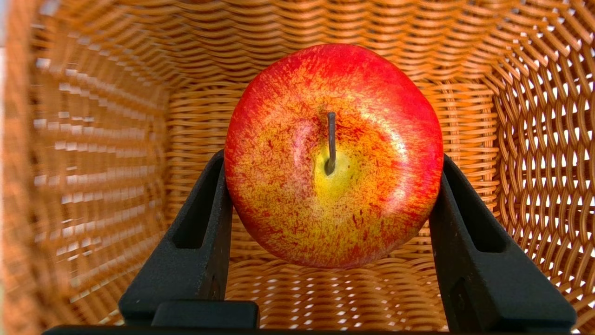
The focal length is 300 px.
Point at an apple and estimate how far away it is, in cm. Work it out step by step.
Location: (329, 215)
Opposite edges: (333, 44), (333, 267)
Size in pixels = 267 − 44 = 223 px
Physical size ≈ 6.9 cm
Depth = focal length × physical size ÷ size in pixels = 300 × 6.9 ÷ 223 = 9.3 cm
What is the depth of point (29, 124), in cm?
13.1
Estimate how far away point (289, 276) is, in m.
0.19
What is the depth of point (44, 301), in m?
0.13
